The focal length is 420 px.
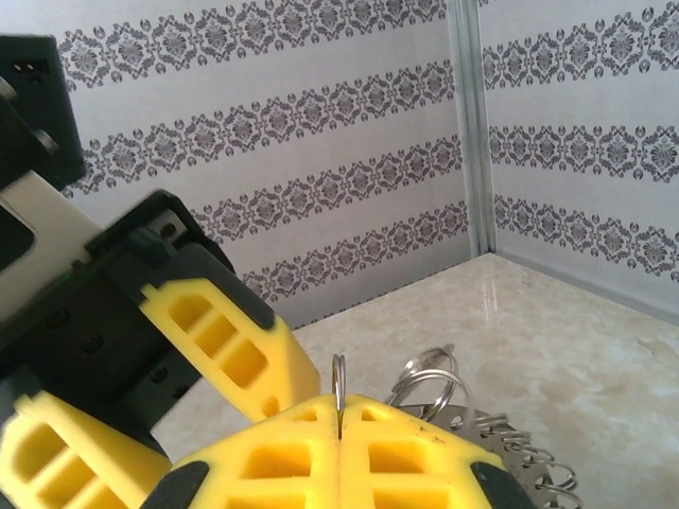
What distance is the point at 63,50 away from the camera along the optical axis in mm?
545

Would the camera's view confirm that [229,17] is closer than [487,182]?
Yes

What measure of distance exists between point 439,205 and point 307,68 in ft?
1.192

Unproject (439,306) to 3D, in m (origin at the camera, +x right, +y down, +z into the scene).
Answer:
(0.165, 0.079, 0.689)

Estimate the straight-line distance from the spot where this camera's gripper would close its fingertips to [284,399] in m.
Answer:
0.021

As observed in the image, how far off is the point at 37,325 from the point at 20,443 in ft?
0.108

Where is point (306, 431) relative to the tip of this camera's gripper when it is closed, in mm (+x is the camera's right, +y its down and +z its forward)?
(-7, -5, -20)

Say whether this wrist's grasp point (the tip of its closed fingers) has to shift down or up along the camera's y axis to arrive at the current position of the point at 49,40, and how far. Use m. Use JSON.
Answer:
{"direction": "up", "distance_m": 0.120}

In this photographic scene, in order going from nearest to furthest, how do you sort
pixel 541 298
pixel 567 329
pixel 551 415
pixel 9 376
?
pixel 9 376 → pixel 551 415 → pixel 567 329 → pixel 541 298

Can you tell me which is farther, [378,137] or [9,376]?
[378,137]

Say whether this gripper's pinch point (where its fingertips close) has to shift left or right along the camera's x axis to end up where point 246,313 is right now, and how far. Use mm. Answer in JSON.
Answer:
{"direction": "left", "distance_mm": 27}

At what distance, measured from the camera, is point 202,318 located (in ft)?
0.403

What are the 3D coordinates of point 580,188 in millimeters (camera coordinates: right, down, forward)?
(374, -110, 643)

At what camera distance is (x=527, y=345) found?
554mm

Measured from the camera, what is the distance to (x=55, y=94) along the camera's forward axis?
16.5 cm

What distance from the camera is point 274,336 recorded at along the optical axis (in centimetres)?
11.5

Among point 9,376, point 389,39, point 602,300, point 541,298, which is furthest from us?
point 389,39

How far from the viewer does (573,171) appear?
645 mm

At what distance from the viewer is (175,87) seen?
1.985 feet

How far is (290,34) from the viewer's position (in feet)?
2.109

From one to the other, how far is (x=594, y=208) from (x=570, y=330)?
0.665 feet

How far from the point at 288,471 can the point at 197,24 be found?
0.670 meters

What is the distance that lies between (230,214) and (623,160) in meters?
0.586

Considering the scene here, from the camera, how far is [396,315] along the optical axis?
0.694 metres

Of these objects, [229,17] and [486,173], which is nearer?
[229,17]

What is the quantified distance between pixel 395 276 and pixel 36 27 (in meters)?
0.677

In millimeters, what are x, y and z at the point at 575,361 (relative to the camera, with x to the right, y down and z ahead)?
(288, 125, 506)
